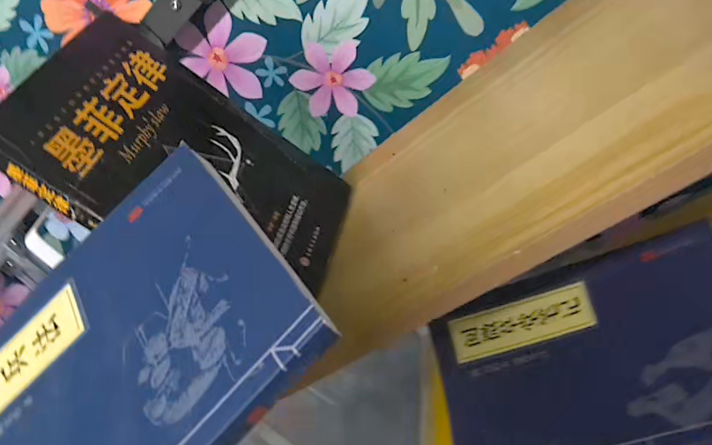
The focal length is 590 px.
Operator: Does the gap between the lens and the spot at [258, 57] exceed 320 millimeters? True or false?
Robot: true
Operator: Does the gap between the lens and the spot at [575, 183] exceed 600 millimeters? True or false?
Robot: false
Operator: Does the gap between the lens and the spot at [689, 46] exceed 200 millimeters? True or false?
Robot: true
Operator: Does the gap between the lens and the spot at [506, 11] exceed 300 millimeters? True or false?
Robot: true
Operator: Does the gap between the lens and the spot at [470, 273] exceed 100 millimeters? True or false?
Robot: true
